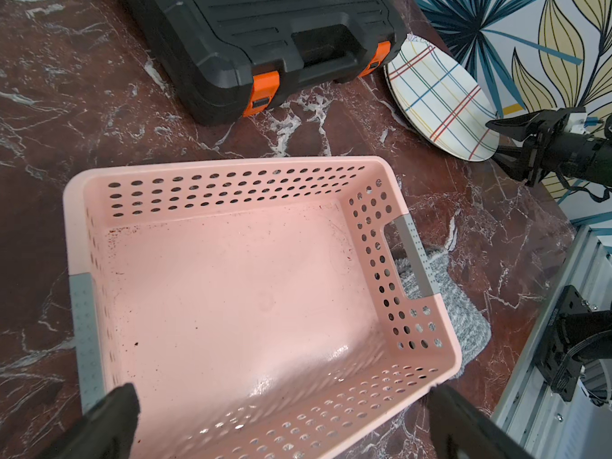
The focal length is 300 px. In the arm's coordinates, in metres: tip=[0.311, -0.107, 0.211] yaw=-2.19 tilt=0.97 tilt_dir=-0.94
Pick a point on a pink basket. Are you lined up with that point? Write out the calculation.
Pink basket: at (241, 304)
Going straight down, the gripper lands at: (187, 383)
Offset right in the picture ≈ 0.043 m
Offset up in the picture ≈ 0.065 m
Picture right, in the arm's axes = (cos(yaw), sin(yaw)) = (cos(-2.19), sin(-2.19)) = (-0.580, -0.814)
Picture up, in the arm's axes = (-sin(yaw), cos(yaw)) = (0.814, -0.580)
Move = offset right × picture right + offset up × picture up = 0.043 × (-0.580, -0.814) + 0.065 × (0.814, -0.580) = (0.028, -0.073) m
New position = tip + move = (0.311, -0.107) + (0.028, -0.073) = (0.339, -0.180) m
Length of the move = √(0.028² + (-0.073)²) = 0.078 m
Lined up (within 0.02 m)? 0.078 ≥ 0.02, so no
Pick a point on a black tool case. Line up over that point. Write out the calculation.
Black tool case: at (256, 27)
Going straight down, the gripper lands at: (187, 383)
Offset right in the picture ≈ 0.021 m
Offset up in the picture ≈ 0.322 m
Picture right, in the arm's axes = (cos(yaw), sin(yaw)) = (cos(-2.19), sin(-2.19)) = (-0.580, -0.814)
Picture up, in the arm's axes = (-sin(yaw), cos(yaw)) = (0.814, -0.580)
Move = offset right × picture right + offset up × picture up = 0.021 × (-0.580, -0.814) + 0.322 × (0.814, -0.580) = (0.250, -0.204) m
New position = tip + move = (0.311, -0.107) + (0.250, -0.204) = (0.561, -0.311) m
Length of the move = √(0.250² + (-0.204)²) = 0.323 m
Lined up to begin with (within 0.02 m)? 0.323 ≥ 0.02, so no
